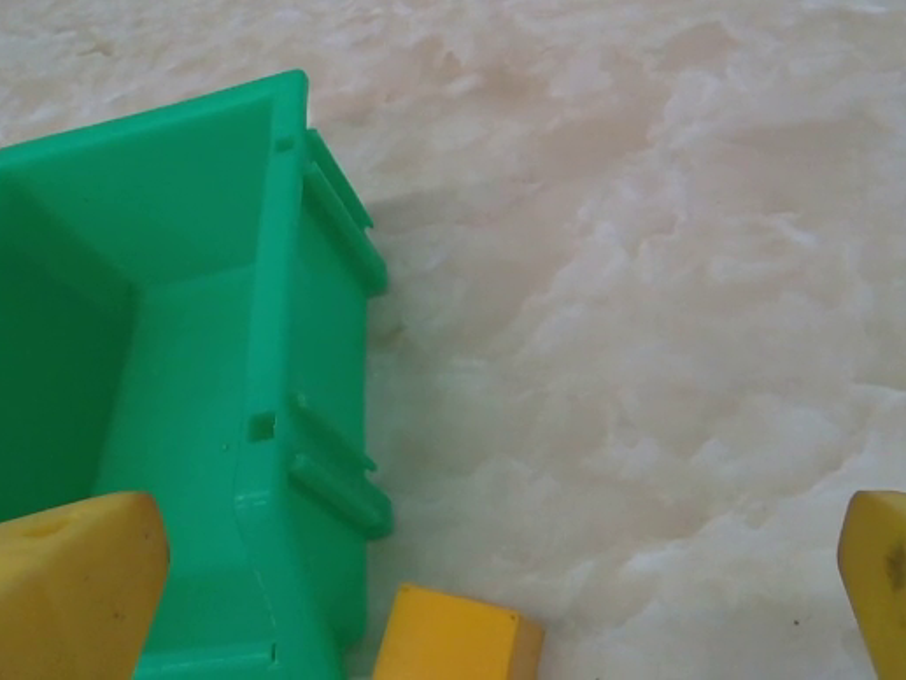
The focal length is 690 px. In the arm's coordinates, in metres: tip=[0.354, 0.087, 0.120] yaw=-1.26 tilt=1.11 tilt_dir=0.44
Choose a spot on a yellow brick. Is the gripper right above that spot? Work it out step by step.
Yellow brick: at (442, 637)
Going straight down, the gripper lands at: (609, 645)
Error right in the picture ≈ -0.035 m
Error up in the picture ≈ -0.001 m
Picture right, in the arm's axes = (cos(yaw), sin(yaw)) = (cos(-1.26), sin(-1.26)) = (0.306, -0.952)
Picture up, in the arm's axes = (-sin(yaw), cos(yaw)) = (0.952, 0.306)
Move = error right * picture right + error up * picture up = -0.035 * (0.306, -0.952) + (-0.001) * (0.952, 0.306) = (-0.012, 0.033) m
Goal = tip + move = (0.354, 0.087) + (-0.012, 0.033) = (0.342, 0.120) m
Length of the move = sqrt((-0.012)^2 + 0.033^2) = 0.035 m
Lined up (within 0.02 m)? 0.035 >= 0.02, so no
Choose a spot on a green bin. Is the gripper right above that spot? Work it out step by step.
Green bin: at (158, 276)
Going straight down, the gripper lands at: (609, 645)
Error right in the picture ≈ -0.168 m
Error up in the picture ≈ 0.137 m
Picture right, in the arm's axes = (cos(yaw), sin(yaw)) = (cos(-1.26), sin(-1.26)) = (0.306, -0.952)
Picture up, in the arm's axes = (-sin(yaw), cos(yaw)) = (0.952, 0.306)
Move = error right * picture right + error up * picture up = -0.168 * (0.306, -0.952) + 0.137 * (0.952, 0.306) = (0.079, 0.202) m
Goal = tip + move = (0.354, 0.087) + (0.079, 0.202) = (0.433, 0.289) m
Length of the move = sqrt(0.079^2 + 0.202^2) = 0.217 m
Lined up (within 0.02 m)? 0.217 >= 0.02, so no
